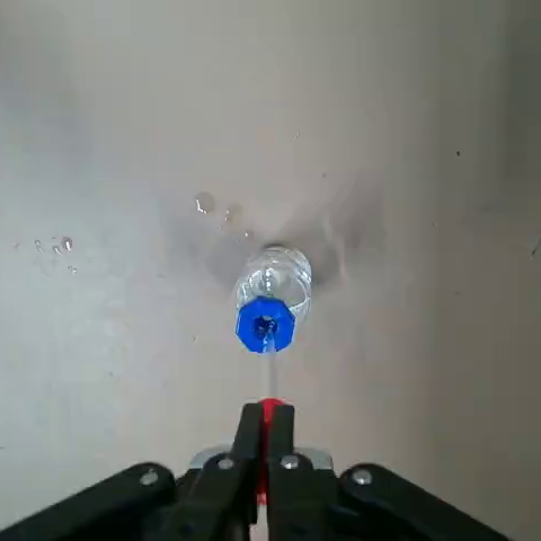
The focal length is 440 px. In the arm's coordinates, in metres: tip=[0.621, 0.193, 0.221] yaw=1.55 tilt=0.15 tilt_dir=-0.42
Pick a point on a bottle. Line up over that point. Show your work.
Bottle: pixel (274, 284)
Where the gripper would land: (291, 315)
Gap right in the image ≈ -0.013 m
Gap up in the image ≈ 0.013 m
Image right, in the arm's axes = (cos(yaw), sin(yaw)) = (cos(1.55), sin(1.55)) = (0.021, 1.000)
Image up, in the arm's axes = (-sin(yaw), cos(yaw)) = (-1.000, 0.021)
Move = gap right × image right + gap up × image up = -0.013 × (0.021, 1.000) + 0.013 × (-1.000, 0.021) = (-0.013, -0.013) m
Target = tip + move = (0.621, 0.193) + (-0.013, -0.013) = (0.608, 0.180) m
Length of the move = √((-0.013)² + (-0.013)²) = 0.018 m
Lined up before the move (within 0.02 m)? 0.018 < 0.02, so yes
